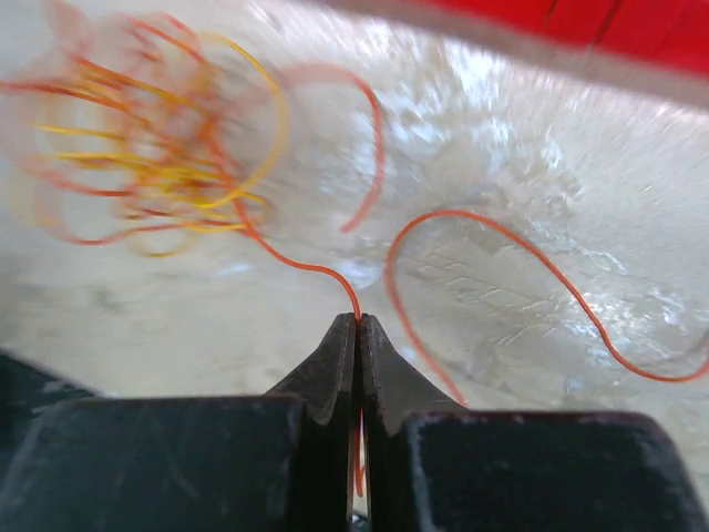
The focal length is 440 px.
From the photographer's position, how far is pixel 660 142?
0.531ft

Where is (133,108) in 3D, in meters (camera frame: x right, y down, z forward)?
(-0.117, -0.084, 0.220)

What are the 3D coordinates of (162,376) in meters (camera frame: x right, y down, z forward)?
(-0.123, 0.063, 0.265)

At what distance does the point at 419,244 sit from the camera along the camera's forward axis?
198 mm

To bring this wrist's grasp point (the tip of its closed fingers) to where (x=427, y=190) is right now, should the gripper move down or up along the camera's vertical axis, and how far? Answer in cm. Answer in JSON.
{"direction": "up", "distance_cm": 5.4}

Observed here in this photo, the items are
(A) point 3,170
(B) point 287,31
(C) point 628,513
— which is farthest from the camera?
(A) point 3,170

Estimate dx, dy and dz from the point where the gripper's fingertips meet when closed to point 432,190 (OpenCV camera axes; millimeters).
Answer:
(32, -54, 41)

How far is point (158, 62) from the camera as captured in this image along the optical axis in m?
0.209

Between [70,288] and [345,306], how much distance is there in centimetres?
17.8

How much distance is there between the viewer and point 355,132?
7.58 inches

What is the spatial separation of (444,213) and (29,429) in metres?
0.328

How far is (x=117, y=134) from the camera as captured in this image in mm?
226

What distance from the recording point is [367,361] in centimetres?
9.9

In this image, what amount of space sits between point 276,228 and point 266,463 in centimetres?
19.2

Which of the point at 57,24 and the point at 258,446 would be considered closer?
the point at 258,446

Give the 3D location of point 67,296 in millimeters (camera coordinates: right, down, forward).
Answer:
(-185, 15, 269)

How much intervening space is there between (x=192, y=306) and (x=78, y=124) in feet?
0.376

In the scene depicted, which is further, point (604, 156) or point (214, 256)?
point (214, 256)

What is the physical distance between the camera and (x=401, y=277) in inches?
8.06

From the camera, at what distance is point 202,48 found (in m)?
0.201

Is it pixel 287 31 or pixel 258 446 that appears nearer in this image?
pixel 258 446

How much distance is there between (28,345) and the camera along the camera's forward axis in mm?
291

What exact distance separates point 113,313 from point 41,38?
15.1 centimetres

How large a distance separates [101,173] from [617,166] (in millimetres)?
252

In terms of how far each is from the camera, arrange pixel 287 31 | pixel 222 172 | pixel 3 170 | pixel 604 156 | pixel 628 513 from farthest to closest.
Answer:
pixel 3 170
pixel 222 172
pixel 287 31
pixel 604 156
pixel 628 513

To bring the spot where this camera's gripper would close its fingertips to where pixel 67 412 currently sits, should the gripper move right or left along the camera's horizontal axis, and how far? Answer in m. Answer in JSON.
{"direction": "left", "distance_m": 0.022}

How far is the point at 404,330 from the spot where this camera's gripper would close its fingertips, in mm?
67
